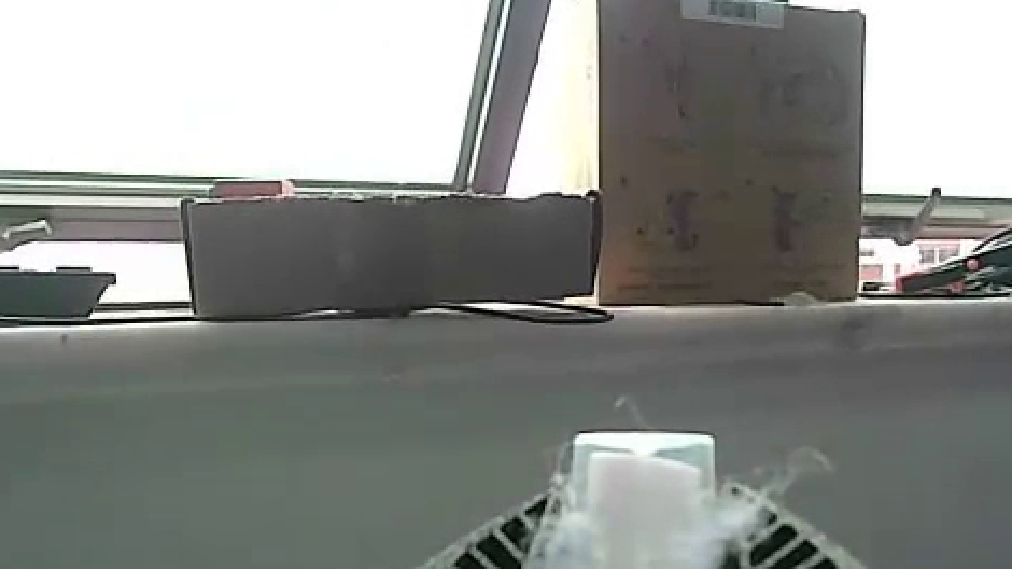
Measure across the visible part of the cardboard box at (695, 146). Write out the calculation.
True size: about 19.8 cm
Endpoints: (568, 143), (859, 150)
Size in the image = sqrt((859 - 568)^2 + (150 - 143)^2) = 291 px
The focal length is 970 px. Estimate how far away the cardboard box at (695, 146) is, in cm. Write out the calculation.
Distance = focal length * true size / size in the image = 970 * 19.8 / 291 = 66.0 cm
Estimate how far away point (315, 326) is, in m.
0.44
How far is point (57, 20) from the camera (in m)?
0.81
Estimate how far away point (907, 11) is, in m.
1.24
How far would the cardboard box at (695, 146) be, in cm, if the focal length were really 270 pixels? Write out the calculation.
Distance = focal length * true size / size in the image = 270 * 19.8 / 291 = 18.4 cm
